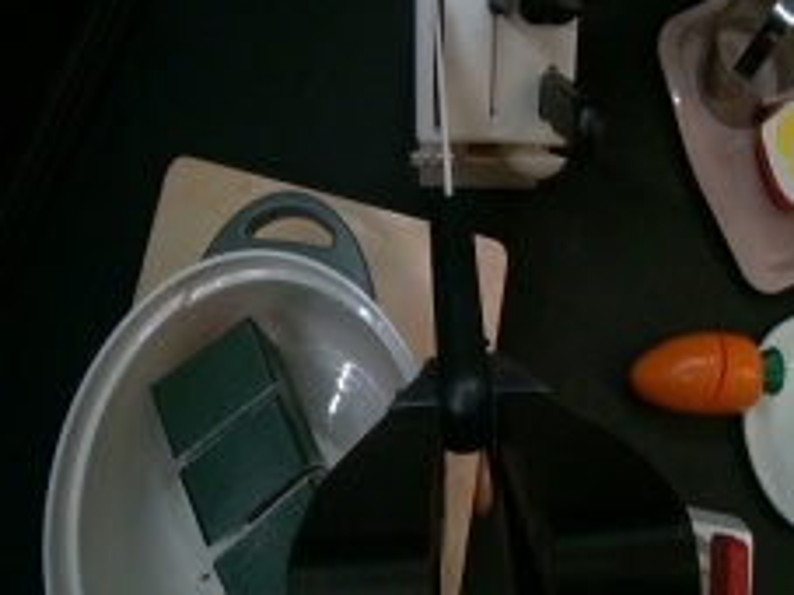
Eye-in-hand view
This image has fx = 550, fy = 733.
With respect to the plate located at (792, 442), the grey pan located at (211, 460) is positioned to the left in the frame.
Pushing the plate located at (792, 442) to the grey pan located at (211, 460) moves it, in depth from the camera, closer
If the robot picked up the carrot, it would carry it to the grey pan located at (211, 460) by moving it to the left in the frame.
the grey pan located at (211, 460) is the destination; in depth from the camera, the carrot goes closer
